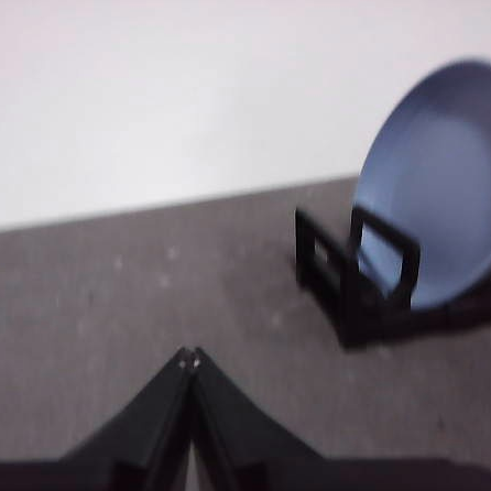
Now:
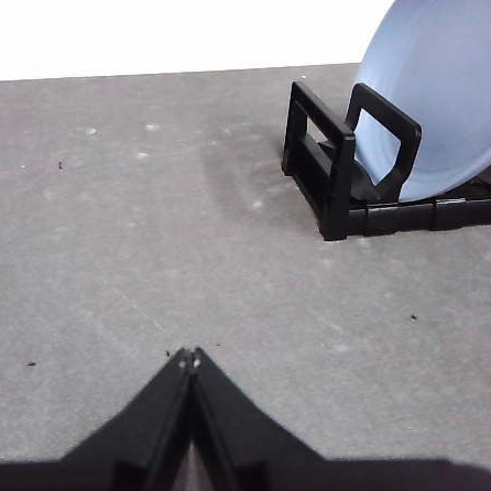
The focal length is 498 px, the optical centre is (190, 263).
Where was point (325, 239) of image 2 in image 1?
[345, 350]
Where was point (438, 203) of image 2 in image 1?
[450, 309]
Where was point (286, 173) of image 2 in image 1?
[301, 288]
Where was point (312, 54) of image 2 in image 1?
[315, 173]
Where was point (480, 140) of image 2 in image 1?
[477, 247]
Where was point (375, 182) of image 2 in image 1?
[386, 292]
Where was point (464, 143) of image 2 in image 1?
[463, 251]
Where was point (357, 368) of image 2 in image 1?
hidden
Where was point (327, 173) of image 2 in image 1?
[337, 288]
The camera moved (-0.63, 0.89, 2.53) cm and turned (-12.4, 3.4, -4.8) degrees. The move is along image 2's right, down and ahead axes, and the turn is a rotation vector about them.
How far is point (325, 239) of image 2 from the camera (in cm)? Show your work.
Same point in image 1: (345, 350)
Lens distortion: small
With the camera's turn undone = (345, 350) rotated by (12.4, -3.4, 4.8) degrees = (308, 252)
Parallax in x = 308 − 325 = -17 px
Pixels from centre = 308 − 190 = 118 px
Depth = (focal length × move right − pixels from centre × move ahead) / parallax = (498 × (-0.63) − 118 × 2.53) / (-17) = (-313.74 − 298.54) / (-17) = -612.28 / (-17) = 36.0 cm
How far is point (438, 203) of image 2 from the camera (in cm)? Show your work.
Same point in image 1: (450, 309)
Lens distortion: small
With the camera's turn undone = (450, 309) rotated by (12.4, -3.4, 4.8) degrees = (413, 221)
Parallax in x = 413 − 438 = -25 px
Pixels from centre = 413 − 190 = 223 px
Depth = (focal length × move right − pixels from centre × move ahead) / parallax = (498 × (-0.63) − 223 × 2.53) / (-25) = (-313.74 − 564.19) / (-25) = -877.93 / (-25) = 35.1 cm
